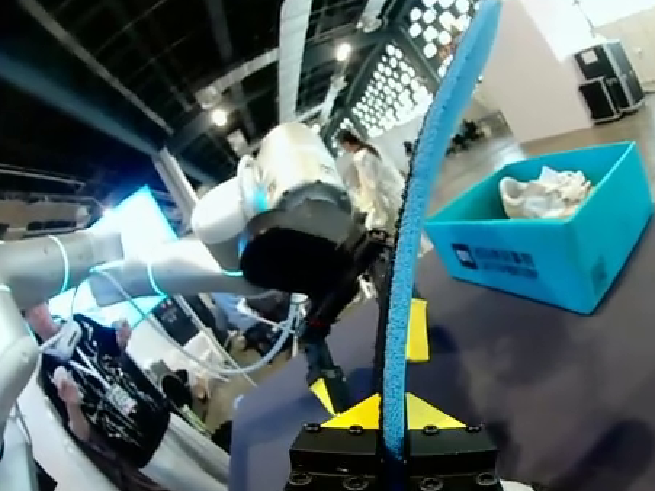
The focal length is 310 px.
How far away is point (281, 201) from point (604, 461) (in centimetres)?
40.3

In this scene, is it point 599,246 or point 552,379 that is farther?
point 599,246

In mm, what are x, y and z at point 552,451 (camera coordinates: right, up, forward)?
(201, -191, 178)

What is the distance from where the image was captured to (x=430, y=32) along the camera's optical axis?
5.669 m

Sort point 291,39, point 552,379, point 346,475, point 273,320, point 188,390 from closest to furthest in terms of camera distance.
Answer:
point 346,475 → point 552,379 → point 273,320 → point 188,390 → point 291,39

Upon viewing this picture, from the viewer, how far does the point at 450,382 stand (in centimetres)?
36.4

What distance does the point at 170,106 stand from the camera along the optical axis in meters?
5.359

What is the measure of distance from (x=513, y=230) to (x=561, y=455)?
287 millimetres

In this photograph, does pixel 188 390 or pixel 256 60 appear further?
pixel 256 60

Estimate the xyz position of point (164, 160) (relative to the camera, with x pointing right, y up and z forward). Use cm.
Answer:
(-370.4, 194.4, 598.6)

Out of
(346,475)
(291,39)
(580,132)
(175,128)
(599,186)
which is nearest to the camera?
(346,475)

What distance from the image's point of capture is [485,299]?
0.475 meters

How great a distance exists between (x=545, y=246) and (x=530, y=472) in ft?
0.876

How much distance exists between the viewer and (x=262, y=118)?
23.749 ft

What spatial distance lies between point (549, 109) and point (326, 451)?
608.7cm

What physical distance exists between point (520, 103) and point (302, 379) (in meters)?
6.047

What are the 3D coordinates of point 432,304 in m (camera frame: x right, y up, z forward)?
(0.211, -0.119, 0.587)

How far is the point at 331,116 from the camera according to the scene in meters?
7.706

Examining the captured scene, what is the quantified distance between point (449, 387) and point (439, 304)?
23.1cm

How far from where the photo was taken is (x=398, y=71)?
683.5cm

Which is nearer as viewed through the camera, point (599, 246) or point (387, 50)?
point (599, 246)

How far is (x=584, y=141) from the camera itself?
3151 millimetres

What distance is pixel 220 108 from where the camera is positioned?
6311 mm
